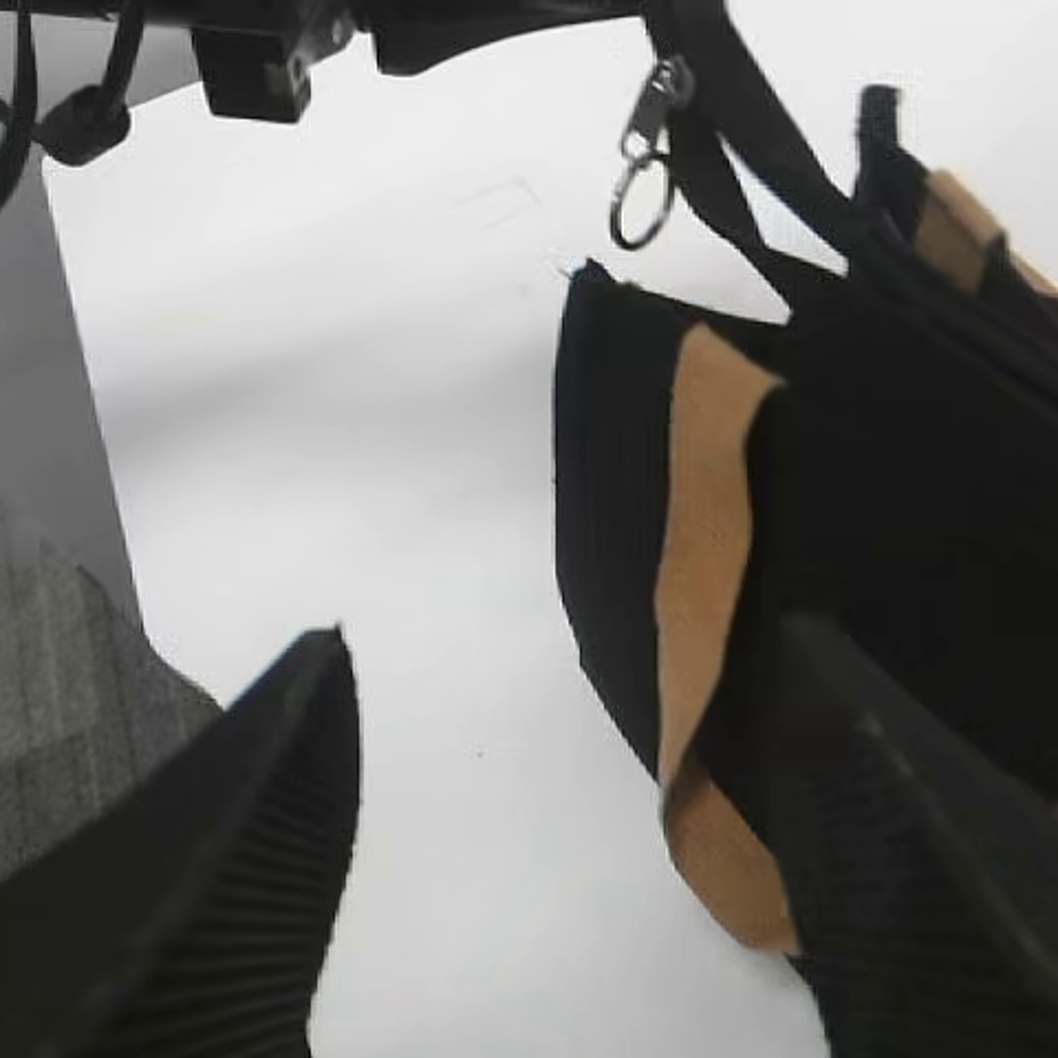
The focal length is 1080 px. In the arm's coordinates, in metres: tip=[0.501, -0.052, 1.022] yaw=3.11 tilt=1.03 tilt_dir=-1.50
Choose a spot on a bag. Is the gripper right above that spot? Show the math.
Bag: pixel (1012, 486)
Going straight down, the gripper lands at: (694, 1040)
Offset right in the picture ≈ 0.076 m
Offset up in the picture ≈ 0.067 m
Picture right, in the arm's axes = (cos(yaw), sin(yaw)) = (cos(3.11), sin(3.11)) = (-1.000, 0.032)
Picture up, in the arm's axes = (-sin(yaw), cos(yaw)) = (-0.032, -1.000)
Move = offset right · picture right + offset up · picture up = 0.076 · (-1.000, 0.032) + 0.067 · (-0.032, -1.000) = (-0.078, -0.065) m
New position = tip + move = (0.501, -0.052) + (-0.078, -0.065) = (0.423, -0.117) m
Length of the move = √((-0.078)² + (-0.065)²) = 0.102 m
Lined up (within 0.02 m)? 0.102 ≥ 0.02, so no
